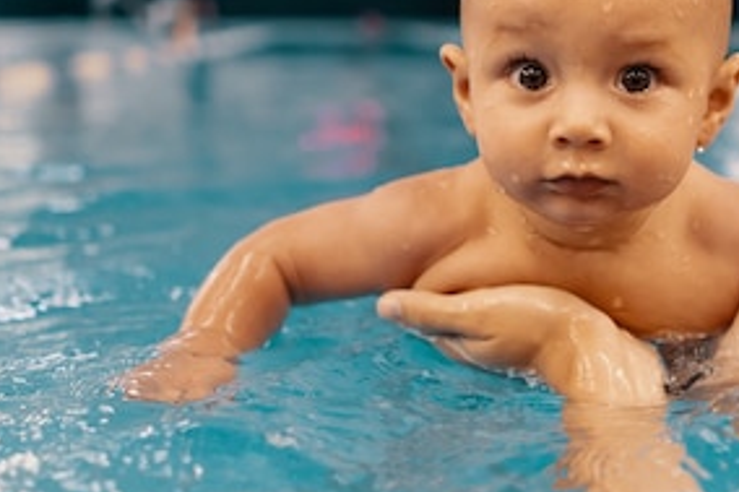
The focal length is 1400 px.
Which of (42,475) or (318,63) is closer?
(42,475)

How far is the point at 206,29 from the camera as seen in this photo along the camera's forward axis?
2102cm

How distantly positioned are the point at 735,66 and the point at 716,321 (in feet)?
1.26

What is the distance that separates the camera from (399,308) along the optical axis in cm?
178

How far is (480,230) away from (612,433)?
511 millimetres

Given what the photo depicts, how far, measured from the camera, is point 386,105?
7.32 metres

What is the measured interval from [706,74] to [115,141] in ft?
13.8

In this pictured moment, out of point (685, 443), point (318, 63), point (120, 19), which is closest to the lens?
point (685, 443)

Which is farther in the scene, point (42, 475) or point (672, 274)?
point (672, 274)

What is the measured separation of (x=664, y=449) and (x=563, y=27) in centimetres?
45

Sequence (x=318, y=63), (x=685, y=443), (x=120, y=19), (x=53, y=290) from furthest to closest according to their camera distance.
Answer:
(x=120, y=19), (x=318, y=63), (x=53, y=290), (x=685, y=443)

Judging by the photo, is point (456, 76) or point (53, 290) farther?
point (53, 290)

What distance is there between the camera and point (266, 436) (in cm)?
155

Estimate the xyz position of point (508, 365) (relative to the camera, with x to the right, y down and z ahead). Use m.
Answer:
(0.18, 0.15, 1.78)

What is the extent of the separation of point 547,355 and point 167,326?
81 cm

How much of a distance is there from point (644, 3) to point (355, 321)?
37.3 inches

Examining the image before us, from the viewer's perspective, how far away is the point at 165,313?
2.41 meters

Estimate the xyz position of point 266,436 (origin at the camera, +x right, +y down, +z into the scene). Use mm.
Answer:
(-111, 207, 1546)

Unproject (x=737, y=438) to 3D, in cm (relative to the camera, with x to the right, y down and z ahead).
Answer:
(38, 20, 145)

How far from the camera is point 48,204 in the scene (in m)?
3.83

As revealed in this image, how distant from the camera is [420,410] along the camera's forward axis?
1680mm

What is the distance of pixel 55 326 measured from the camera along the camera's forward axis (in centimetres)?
230

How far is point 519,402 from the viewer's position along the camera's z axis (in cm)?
167
